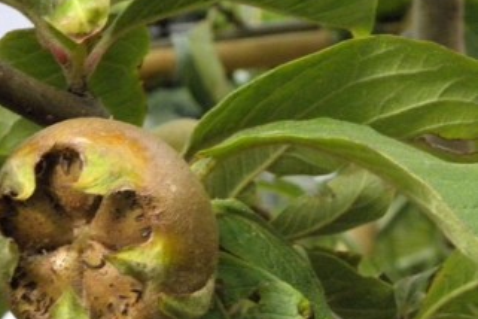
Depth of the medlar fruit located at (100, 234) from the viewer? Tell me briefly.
The camera is 34.7 centimetres from the medlar fruit located at (100, 234).
